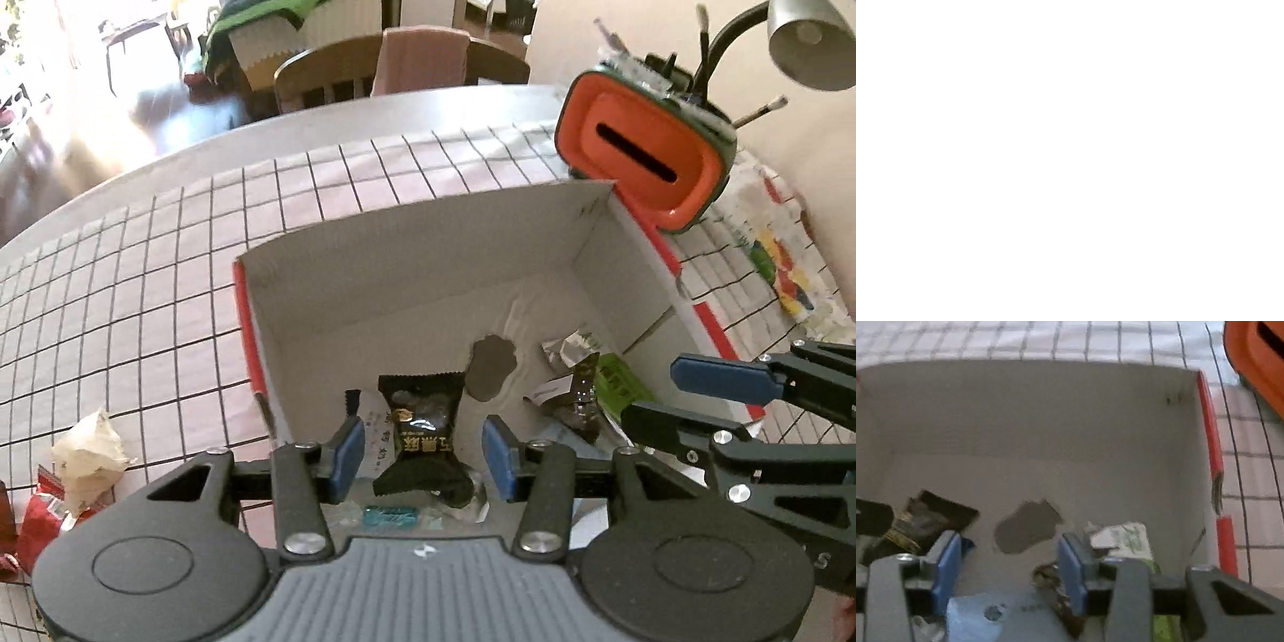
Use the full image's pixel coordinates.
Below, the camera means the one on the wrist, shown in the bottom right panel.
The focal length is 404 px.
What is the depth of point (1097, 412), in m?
0.308
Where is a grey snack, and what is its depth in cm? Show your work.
Location: (1027, 525)
Opposite edges: (994, 540), (1057, 511)
Size in the image = √((1057 − 994)² + (540 − 511)²) = 69 px
Physical size ≈ 5.6 cm
Depth = focal length × physical size / size in the image = 404 × 5.6 / 69 = 32.8 cm
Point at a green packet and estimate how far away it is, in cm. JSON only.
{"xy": [1121, 536], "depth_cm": 28.0}
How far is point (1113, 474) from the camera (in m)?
0.339
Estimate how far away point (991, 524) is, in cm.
32.8
